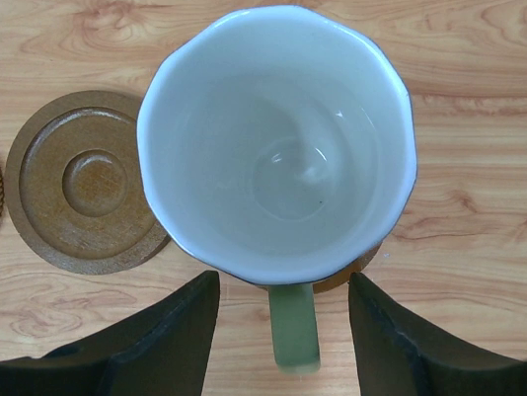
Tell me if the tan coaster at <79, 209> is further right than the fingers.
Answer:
no
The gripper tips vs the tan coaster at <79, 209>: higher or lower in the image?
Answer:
lower
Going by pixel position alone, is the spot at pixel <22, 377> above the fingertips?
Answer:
no
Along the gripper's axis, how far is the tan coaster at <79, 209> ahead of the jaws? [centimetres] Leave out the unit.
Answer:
7.7
